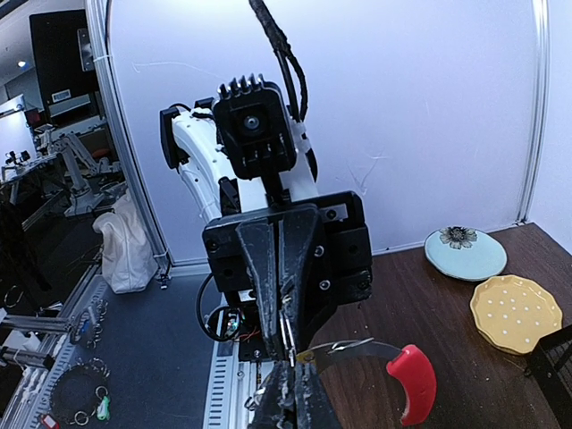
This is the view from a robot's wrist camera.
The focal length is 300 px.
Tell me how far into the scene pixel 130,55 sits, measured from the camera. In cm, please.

50.2 centimetres

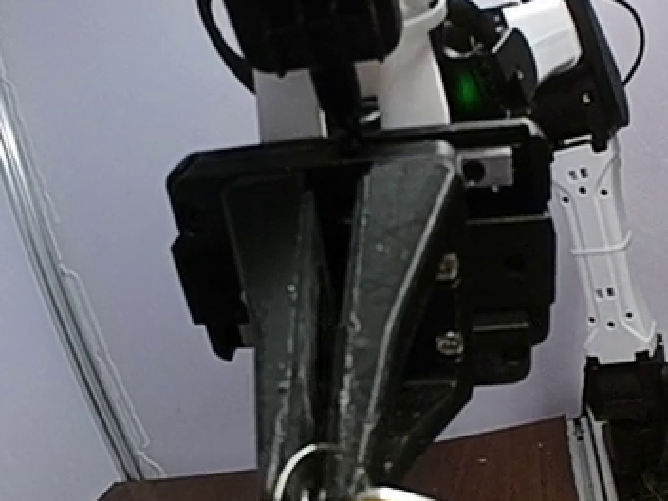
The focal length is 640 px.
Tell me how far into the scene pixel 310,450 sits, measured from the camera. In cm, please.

9.9 centimetres

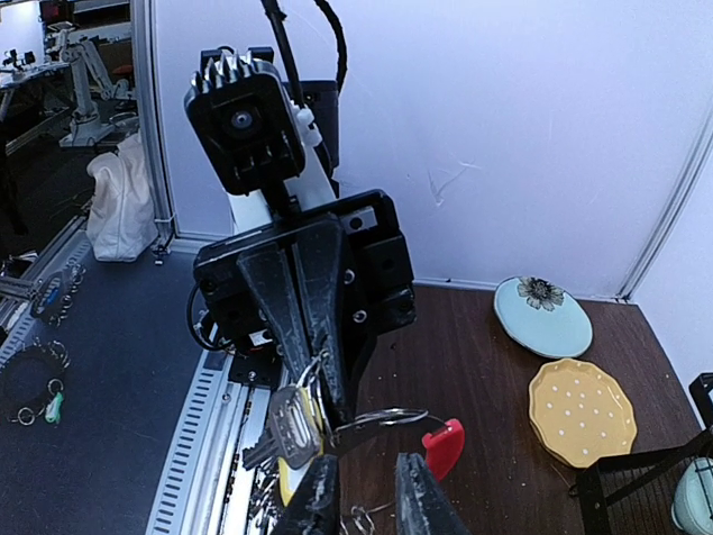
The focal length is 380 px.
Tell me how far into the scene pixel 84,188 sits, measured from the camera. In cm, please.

212.9 centimetres

